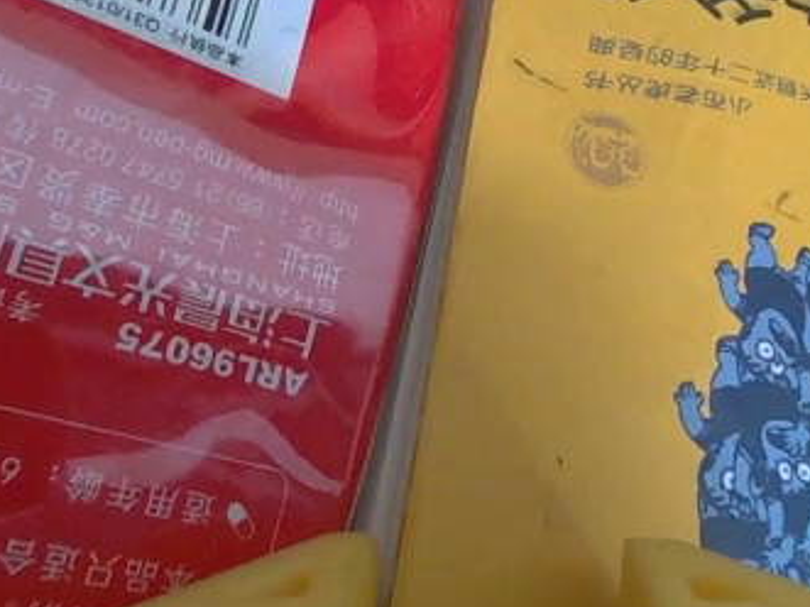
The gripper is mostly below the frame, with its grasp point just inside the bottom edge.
Q: How far would my fingertips travel in a straight line to get to the yellow book at x=796, y=312 in m?
A: Around 0.052 m.
